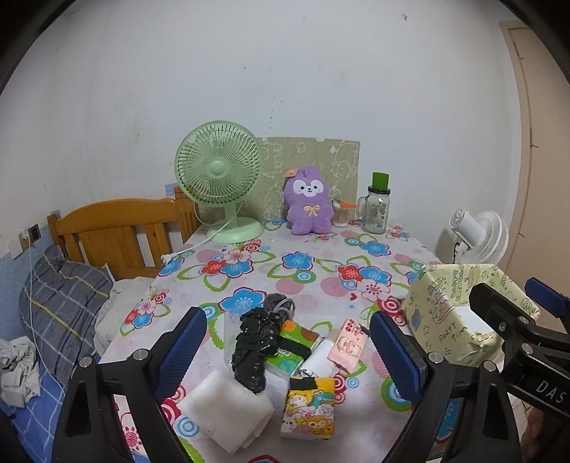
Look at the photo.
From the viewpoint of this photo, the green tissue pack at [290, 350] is twenty-five centimetres away.
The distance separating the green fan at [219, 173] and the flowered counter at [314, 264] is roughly thirty centimetres.
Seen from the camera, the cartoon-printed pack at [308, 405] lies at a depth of eighteen centimetres.
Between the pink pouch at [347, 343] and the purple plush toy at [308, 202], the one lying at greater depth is the purple plush toy.
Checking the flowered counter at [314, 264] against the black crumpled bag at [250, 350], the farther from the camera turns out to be the flowered counter.
